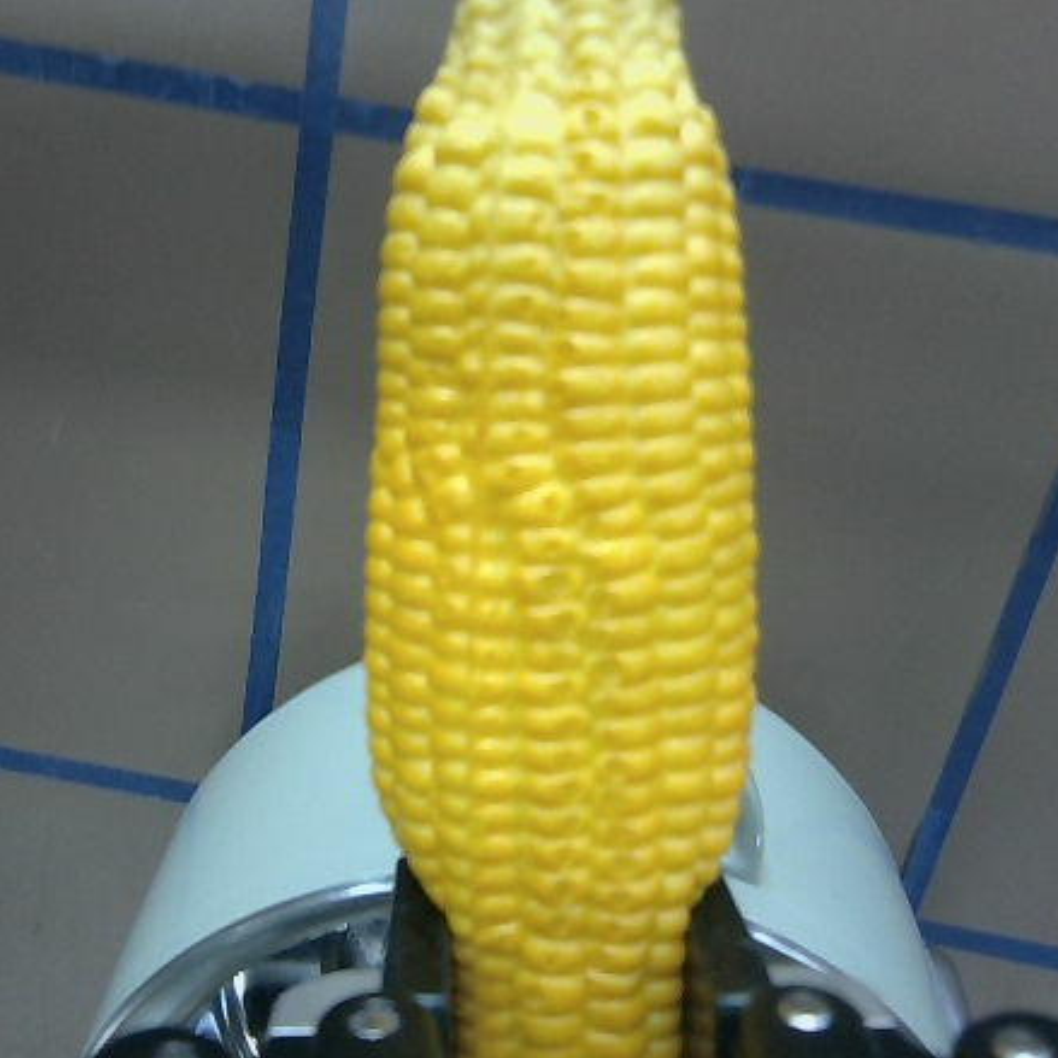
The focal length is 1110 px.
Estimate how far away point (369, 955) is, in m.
0.259
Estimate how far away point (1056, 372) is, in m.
0.323
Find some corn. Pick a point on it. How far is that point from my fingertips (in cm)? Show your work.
Where the fingertips would meet: pixel (553, 922), depth ~ 16.0 cm
Corn: pixel (560, 589), depth ~ 11.9 cm
Ahead = object depth - fingertip depth = 11.9 - 16.0 = -4.1 cm
Right of the fingertips ~ -0.2 cm
Down from the fingertips ~ -5.1 cm
Total distance = sqrt(ahead**2 + right**2 + down**2) = sqrt((-4.1)**2 + (-0.2)**2 + (-5.1)**2) = 6.5 cm
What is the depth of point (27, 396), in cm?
35.1
